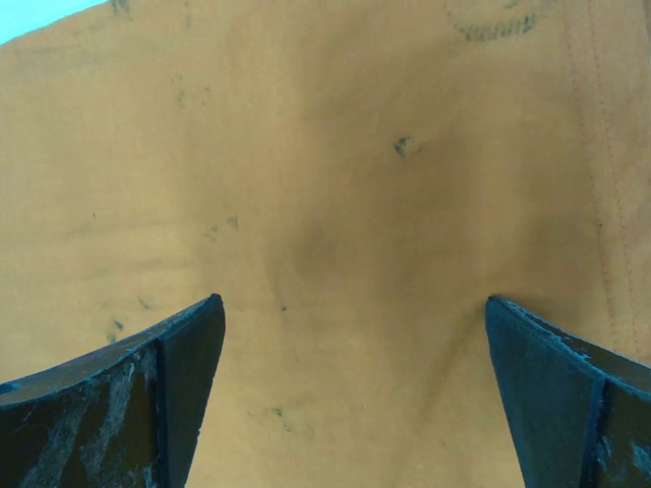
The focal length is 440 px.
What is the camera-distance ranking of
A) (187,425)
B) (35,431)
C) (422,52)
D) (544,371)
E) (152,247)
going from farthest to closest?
(152,247), (422,52), (187,425), (544,371), (35,431)

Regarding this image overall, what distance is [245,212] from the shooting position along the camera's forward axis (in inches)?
7.10

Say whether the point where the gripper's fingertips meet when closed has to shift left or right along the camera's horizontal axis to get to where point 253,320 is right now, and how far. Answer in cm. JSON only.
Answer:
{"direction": "left", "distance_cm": 3.9}

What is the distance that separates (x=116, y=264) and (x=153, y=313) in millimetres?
29

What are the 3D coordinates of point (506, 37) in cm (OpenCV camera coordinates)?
(5.7, -6.5, 13.2)

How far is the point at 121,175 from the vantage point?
204mm

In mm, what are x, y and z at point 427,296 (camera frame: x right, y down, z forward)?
(37, 19, 153)

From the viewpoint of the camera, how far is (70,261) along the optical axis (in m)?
0.225

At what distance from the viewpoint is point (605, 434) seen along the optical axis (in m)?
0.073

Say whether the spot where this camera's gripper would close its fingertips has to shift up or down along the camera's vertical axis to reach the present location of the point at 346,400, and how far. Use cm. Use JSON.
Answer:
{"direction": "down", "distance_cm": 4.0}

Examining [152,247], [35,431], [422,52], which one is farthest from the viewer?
[152,247]

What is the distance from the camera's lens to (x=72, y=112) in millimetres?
211

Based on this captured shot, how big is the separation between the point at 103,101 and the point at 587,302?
21.0 cm

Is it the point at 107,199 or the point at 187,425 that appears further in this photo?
the point at 107,199

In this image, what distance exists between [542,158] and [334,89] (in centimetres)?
7.5

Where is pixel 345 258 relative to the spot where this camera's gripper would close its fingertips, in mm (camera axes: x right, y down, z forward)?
(-2, -16, 16)

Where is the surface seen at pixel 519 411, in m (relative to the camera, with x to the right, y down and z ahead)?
(0.053, 0.046, 0.115)

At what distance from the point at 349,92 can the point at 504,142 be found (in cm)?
5.6

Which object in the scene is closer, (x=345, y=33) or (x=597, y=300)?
(x=597, y=300)

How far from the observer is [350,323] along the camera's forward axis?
0.168 metres

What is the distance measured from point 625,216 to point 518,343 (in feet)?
0.175

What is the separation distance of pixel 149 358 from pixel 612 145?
0.454 ft

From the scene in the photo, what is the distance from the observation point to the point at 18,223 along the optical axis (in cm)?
23.7

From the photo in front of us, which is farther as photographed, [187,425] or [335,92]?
[335,92]

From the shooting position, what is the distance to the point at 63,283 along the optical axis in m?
0.230

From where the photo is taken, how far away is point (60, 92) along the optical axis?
0.212 meters

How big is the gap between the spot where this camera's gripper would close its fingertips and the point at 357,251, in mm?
23
